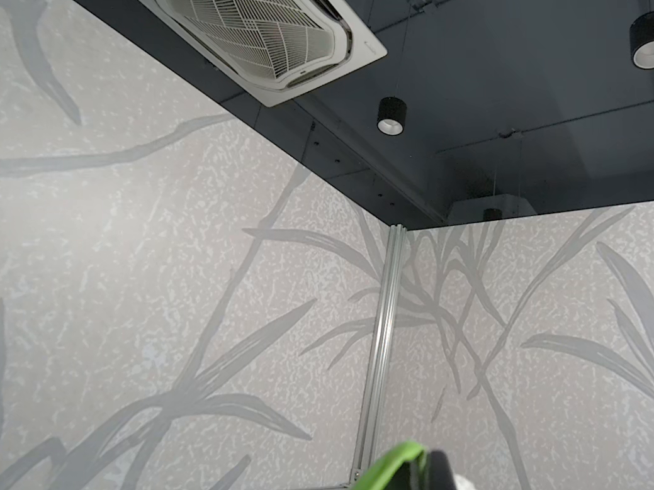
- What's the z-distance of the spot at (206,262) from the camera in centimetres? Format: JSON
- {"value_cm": 72}
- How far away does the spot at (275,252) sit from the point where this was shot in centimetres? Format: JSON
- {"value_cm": 82}
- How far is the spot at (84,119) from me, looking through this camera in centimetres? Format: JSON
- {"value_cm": 62}
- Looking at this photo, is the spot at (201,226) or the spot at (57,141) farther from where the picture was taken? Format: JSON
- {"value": "spot at (201,226)"}
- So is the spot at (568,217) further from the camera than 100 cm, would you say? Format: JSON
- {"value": false}
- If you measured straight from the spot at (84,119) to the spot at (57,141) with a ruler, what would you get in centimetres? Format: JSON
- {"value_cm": 4}
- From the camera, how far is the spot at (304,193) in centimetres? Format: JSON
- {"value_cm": 87}
